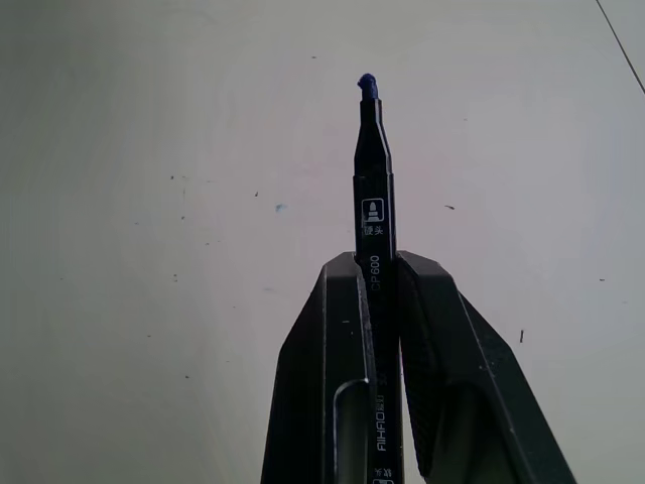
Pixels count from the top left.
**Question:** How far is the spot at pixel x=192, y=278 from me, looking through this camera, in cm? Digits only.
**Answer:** 17.3

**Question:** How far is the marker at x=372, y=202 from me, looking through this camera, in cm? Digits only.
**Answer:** 9.8

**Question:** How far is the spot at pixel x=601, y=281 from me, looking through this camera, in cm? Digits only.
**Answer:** 18.2

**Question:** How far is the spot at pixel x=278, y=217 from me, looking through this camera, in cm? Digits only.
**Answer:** 18.6

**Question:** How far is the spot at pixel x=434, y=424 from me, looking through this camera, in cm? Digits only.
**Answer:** 6.4

